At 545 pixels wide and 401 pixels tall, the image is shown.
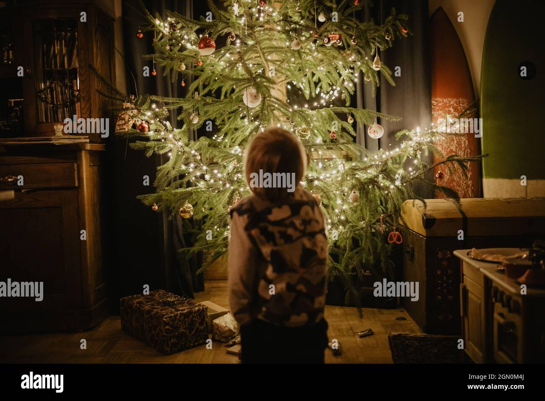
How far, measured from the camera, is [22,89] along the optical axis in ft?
10.2

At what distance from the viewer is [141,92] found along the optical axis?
3270 millimetres

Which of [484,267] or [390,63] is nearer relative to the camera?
[484,267]

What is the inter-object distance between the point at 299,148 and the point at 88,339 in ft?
6.84

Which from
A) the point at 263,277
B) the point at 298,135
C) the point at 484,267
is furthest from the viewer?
the point at 298,135

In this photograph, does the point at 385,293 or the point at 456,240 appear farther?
the point at 385,293

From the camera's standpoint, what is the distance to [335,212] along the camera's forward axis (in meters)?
2.64

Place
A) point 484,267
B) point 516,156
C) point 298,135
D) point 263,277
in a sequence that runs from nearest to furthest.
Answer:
point 263,277 → point 484,267 → point 298,135 → point 516,156

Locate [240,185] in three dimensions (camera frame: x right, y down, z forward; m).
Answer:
(-0.19, -0.09, 2.47)

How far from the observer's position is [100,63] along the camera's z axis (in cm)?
298

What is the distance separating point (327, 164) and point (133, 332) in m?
1.63

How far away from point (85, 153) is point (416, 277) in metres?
2.28

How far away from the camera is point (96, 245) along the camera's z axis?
2.91m

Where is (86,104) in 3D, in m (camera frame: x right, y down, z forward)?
(-1.25, -0.65, 2.85)

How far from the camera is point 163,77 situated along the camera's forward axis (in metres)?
3.23

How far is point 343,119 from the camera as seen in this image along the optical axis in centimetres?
364

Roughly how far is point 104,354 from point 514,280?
7.02 feet

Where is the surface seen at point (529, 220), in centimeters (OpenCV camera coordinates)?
(146, 11, 240)

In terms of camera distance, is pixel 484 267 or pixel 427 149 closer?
pixel 484 267

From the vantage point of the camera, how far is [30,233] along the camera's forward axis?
273 centimetres

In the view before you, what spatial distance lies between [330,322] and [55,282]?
182 cm

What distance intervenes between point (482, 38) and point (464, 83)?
365 millimetres

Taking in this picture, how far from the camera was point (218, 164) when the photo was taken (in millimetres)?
2668
